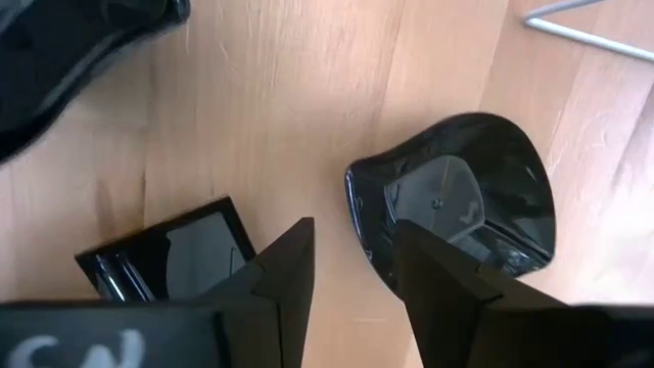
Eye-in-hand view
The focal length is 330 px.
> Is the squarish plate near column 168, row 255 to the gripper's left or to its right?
The squarish plate near column 168, row 255? left.
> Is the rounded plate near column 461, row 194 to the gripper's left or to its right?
The rounded plate near column 461, row 194? right.
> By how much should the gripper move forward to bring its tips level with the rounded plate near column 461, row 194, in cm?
About 4.8 cm.
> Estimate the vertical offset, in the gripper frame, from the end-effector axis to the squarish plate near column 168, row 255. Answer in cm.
It's 2.3 cm down in the gripper's frame.
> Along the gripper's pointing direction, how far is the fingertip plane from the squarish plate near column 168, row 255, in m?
That'd be 0.025 m.
